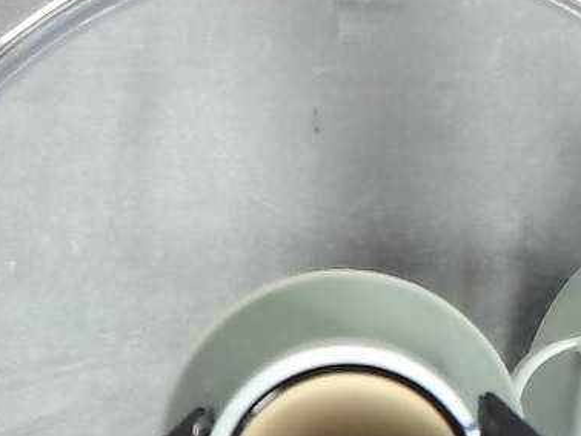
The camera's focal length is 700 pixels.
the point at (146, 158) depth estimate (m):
0.428
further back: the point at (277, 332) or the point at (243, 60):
point at (243, 60)
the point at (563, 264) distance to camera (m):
0.397
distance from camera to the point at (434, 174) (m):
0.414
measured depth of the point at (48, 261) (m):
0.418
